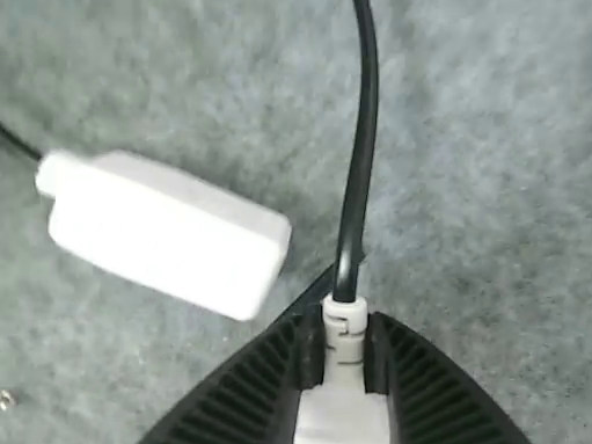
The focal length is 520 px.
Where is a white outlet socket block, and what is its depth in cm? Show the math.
Location: (163, 233)
Endpoints: (36, 180), (278, 271)
Span in pixels = √((278 - 36)² + (271 - 180)²) = 259 px
Physical span ≈ 6.3 cm
Depth = focal length × physical span / span in pixels = 520 × 6.3 / 259 = 12.6 cm
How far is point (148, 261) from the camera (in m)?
0.132
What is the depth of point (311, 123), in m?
0.145
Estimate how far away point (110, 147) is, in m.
0.138
